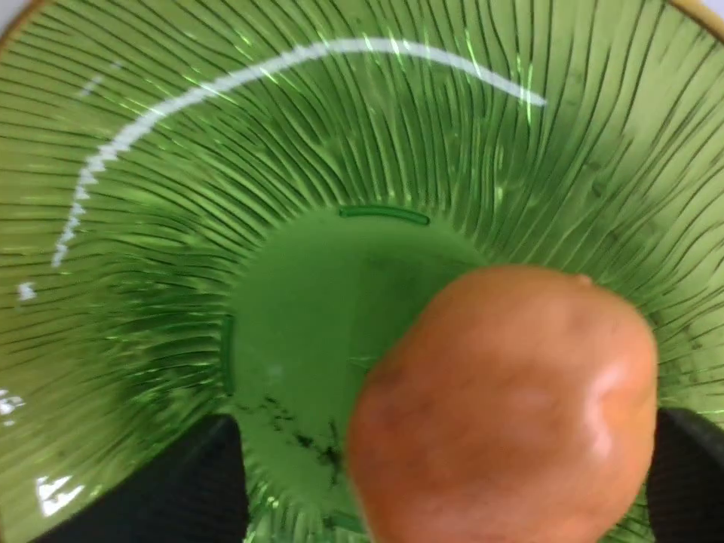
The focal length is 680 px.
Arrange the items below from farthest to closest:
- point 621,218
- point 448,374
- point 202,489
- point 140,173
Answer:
point 140,173 → point 621,218 → point 448,374 → point 202,489

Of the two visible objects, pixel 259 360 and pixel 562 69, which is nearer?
pixel 562 69

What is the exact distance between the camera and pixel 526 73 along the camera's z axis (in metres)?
0.157

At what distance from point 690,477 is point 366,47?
0.392ft

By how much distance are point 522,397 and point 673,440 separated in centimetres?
3.5

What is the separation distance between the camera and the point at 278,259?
0.690 feet

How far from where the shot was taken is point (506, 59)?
6.16 inches

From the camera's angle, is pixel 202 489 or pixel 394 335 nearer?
pixel 202 489

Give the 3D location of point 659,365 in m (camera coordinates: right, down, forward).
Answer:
(0.081, 0.026, 0.180)

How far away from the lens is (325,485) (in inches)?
8.64

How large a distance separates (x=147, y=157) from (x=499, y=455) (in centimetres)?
12.7

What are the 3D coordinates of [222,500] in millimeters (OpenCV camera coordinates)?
(-22, 36, 109)

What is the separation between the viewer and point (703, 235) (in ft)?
0.523

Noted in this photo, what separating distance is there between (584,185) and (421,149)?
44 millimetres

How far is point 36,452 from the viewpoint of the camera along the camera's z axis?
0.719ft

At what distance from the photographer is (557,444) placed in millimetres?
133

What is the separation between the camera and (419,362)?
0.494 feet

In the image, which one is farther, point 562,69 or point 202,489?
point 562,69

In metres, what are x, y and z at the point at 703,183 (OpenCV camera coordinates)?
(0.078, -0.020, 0.151)

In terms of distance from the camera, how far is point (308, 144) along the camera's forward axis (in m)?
0.192

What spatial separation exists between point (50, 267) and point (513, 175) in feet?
0.448

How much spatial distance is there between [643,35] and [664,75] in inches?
0.40

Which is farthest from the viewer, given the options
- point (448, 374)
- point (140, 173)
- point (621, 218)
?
point (140, 173)
